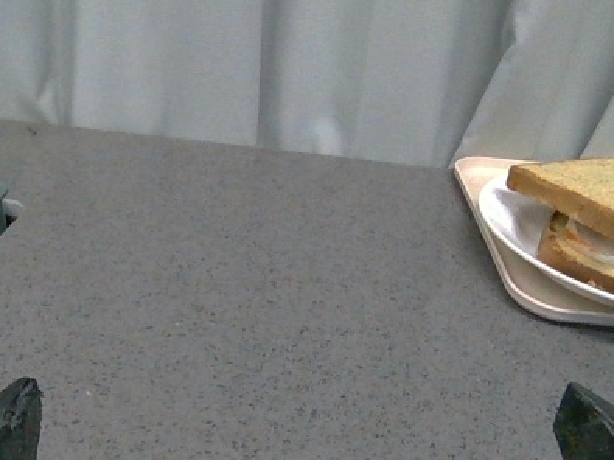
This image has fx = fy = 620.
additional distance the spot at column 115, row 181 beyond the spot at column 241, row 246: 3 inches
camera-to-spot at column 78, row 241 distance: 19 inches
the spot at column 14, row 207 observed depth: 21 inches
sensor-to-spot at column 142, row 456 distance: 12 inches
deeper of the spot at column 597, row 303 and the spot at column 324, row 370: the spot at column 597, row 303
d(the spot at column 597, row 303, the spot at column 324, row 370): 8 inches
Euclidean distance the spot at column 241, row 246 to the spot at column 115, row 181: 7 inches
